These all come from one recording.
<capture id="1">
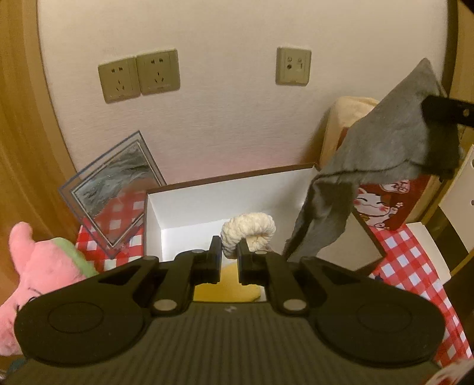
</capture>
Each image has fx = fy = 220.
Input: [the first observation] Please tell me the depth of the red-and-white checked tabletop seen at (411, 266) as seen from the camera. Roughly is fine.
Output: roughly 34cm
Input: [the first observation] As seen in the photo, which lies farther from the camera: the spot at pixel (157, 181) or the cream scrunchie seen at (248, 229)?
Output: the spot at pixel (157, 181)
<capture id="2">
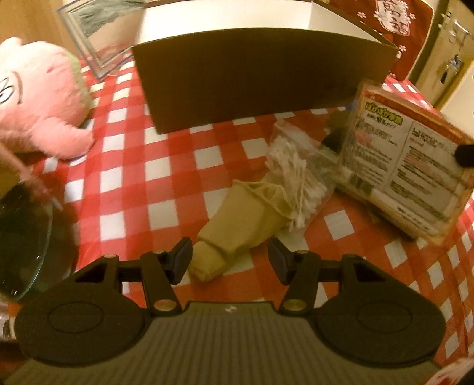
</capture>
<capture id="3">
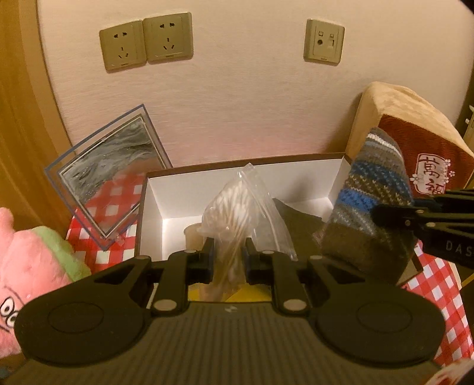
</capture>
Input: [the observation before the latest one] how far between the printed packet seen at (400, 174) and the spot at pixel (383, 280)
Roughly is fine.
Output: roughly 14cm
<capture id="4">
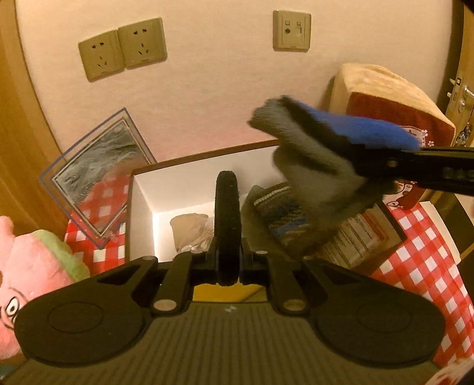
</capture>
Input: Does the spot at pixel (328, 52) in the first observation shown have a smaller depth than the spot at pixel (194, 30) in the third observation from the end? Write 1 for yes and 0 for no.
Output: 0
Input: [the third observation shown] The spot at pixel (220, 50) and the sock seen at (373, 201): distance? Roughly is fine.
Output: roughly 35cm
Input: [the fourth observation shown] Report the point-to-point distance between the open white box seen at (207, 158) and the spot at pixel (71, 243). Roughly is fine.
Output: roughly 33cm
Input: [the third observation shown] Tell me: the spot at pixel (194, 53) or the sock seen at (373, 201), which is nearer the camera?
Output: the sock seen at (373, 201)
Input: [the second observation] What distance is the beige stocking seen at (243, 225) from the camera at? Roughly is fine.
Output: roughly 18cm
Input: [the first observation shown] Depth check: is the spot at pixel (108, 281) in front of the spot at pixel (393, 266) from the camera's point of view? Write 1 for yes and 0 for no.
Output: 1
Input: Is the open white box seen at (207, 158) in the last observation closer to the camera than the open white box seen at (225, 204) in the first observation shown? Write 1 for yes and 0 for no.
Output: 1
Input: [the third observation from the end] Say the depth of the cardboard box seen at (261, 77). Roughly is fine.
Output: roughly 22cm
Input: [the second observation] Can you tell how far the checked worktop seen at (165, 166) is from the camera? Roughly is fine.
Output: roughly 23cm
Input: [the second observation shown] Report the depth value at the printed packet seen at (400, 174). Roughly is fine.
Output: roughly 16cm
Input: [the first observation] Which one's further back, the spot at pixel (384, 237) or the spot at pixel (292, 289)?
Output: the spot at pixel (384, 237)
